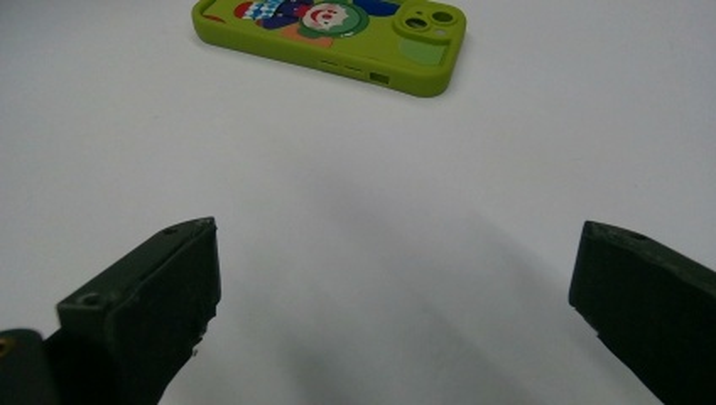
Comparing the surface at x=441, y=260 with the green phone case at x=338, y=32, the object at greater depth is the green phone case at x=338, y=32.
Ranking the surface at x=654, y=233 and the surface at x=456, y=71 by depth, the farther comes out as the surface at x=456, y=71.
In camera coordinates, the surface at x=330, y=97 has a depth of 19.1 cm.
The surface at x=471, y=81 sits 20.0 cm from the camera.
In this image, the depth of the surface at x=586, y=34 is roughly 22.8 cm.
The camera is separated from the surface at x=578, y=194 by 15.7 cm.
